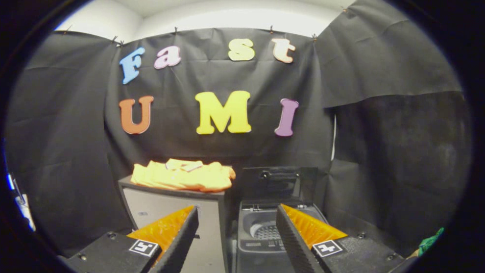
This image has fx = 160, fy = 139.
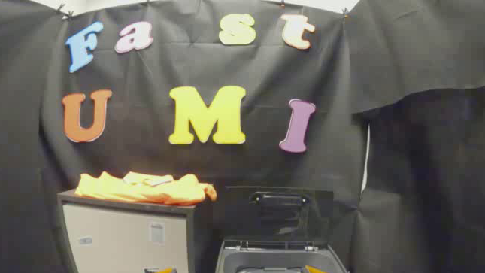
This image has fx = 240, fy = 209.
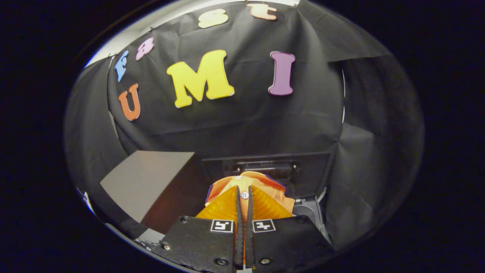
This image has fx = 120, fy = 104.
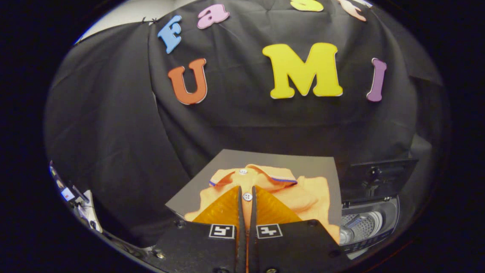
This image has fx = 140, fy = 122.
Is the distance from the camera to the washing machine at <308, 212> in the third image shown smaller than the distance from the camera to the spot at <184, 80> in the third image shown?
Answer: yes
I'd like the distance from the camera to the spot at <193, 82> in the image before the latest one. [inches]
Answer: 21.0 inches
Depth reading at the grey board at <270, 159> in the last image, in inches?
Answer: 15.9 inches
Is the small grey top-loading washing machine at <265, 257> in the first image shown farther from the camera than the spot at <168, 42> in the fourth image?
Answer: no
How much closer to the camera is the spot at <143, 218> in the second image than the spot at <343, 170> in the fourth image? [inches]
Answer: 9.8 inches
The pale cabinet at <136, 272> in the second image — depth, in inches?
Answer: 18.3 inches
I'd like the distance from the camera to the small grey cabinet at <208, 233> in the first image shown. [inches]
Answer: 15.9 inches
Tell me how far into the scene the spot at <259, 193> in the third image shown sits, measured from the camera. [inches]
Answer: 4.7 inches
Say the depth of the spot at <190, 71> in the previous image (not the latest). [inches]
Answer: 19.6 inches
